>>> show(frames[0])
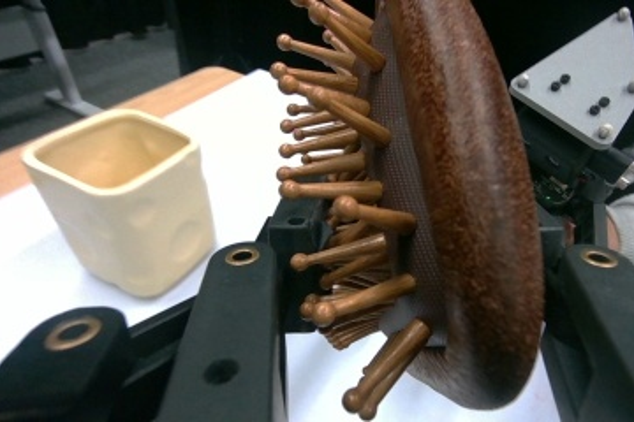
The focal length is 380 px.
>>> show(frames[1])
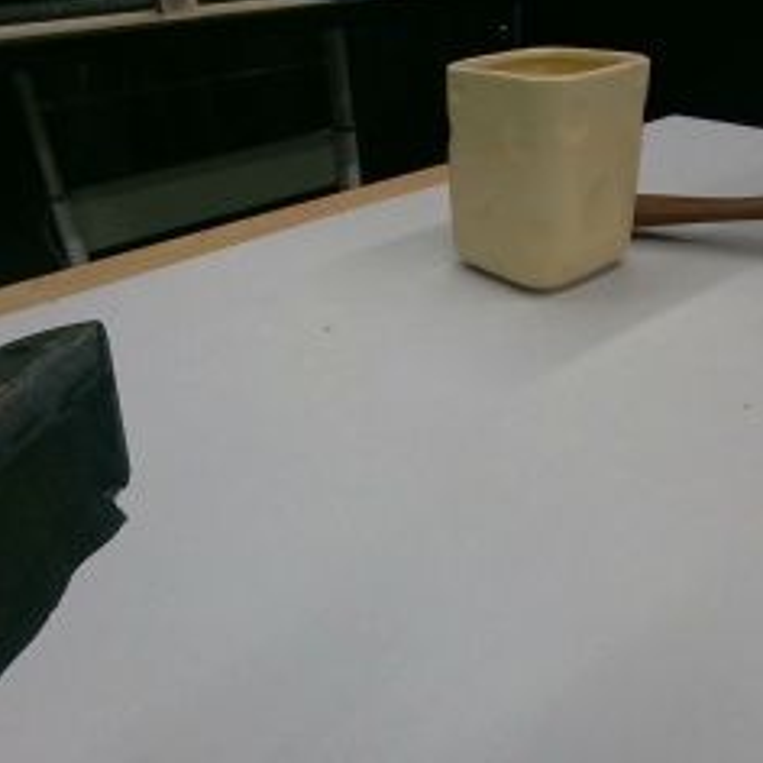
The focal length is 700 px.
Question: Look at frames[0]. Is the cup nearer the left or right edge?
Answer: Left.

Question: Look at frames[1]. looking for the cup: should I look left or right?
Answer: Right.

